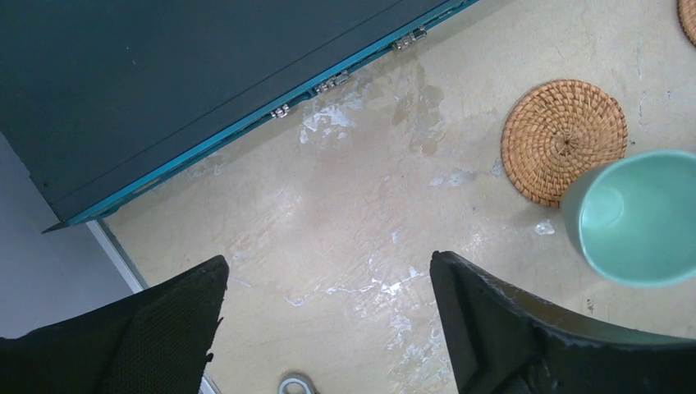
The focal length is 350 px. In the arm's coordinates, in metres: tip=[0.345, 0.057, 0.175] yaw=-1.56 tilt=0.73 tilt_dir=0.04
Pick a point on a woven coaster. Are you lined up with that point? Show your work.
Woven coaster: at (564, 133)
Spot straight below the gripper: (347, 211)
Gap right in the image ≈ 0.183 m
Gap up in the image ≈ 0.068 m
Image right, in the arm's axes = (cos(yaw), sin(yaw)) = (cos(-1.56), sin(-1.56)) = (0.011, -1.000)
Image up, in the arm's axes = (-sin(yaw), cos(yaw)) = (1.000, 0.011)
Move = gap right × image right + gap up × image up = 0.183 × (0.011, -1.000) + 0.068 × (1.000, 0.011) = (0.070, -0.182) m
Target = tip + move = (0.345, 0.057) + (0.070, -0.182) = (0.415, -0.125) m
Length of the move = √(0.070² + (-0.182)²) = 0.195 m
Lined up (within 0.02 m)? 0.195 ≥ 0.02, so no
